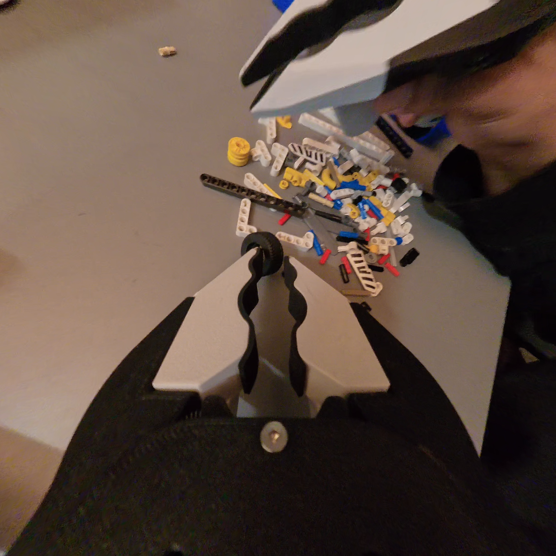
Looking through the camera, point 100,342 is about 0.14 meters away.
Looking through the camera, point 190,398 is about 0.06 meters away.
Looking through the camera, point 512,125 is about 0.14 meters away.
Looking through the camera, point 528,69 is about 0.12 meters away.
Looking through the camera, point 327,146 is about 0.23 meters away.
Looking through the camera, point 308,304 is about 0.09 meters away.
